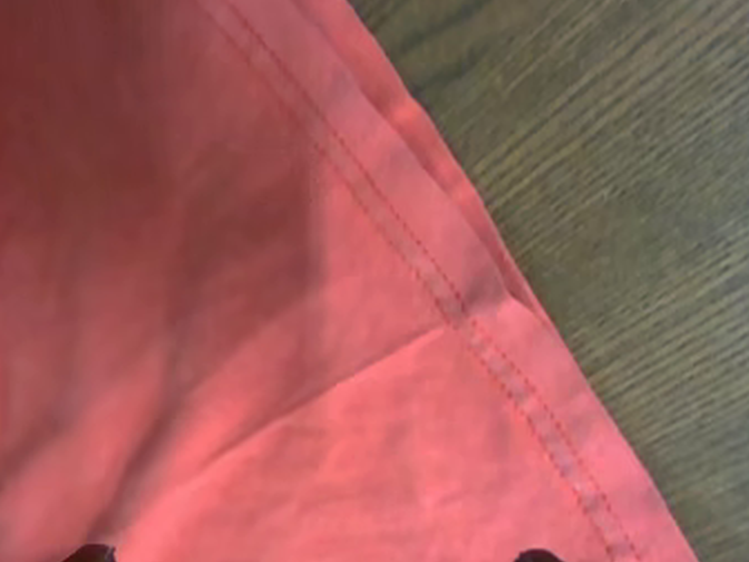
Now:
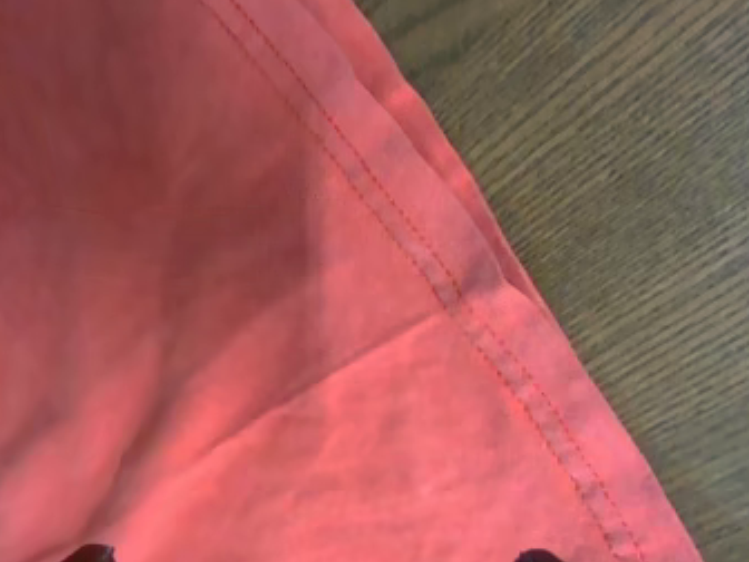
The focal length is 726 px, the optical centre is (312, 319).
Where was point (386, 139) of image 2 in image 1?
[391, 153]
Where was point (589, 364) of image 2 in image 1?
[592, 378]
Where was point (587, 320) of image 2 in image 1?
[589, 333]
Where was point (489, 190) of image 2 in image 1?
[492, 205]
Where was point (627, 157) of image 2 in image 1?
[630, 173]
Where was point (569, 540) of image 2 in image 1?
[572, 553]
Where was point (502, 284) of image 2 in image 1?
[506, 297]
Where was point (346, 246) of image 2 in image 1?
[351, 259]
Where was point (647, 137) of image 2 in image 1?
[649, 153]
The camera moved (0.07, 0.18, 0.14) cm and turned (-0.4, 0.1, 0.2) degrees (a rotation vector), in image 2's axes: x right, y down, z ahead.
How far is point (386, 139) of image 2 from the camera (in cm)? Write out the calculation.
Match in image 1: (391, 153)
Lens distortion: small
With the camera's turn undone = (391, 153) rotated by (0.4, -0.1, -0.2) degrees = (389, 147)
Parallax in y = 147 − 139 = 8 px, too small to triangulate
Depth by eye ≈ 17.0 cm
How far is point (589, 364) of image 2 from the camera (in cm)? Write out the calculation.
Match in image 1: (592, 378)
Lens distortion: small
With the camera's turn undone = (592, 378) rotated by (0.4, -0.1, -0.2) degrees = (591, 372)
Parallax in y = 372 − 364 = 8 px, too small to triangulate
Depth by eye ≈ 17.5 cm
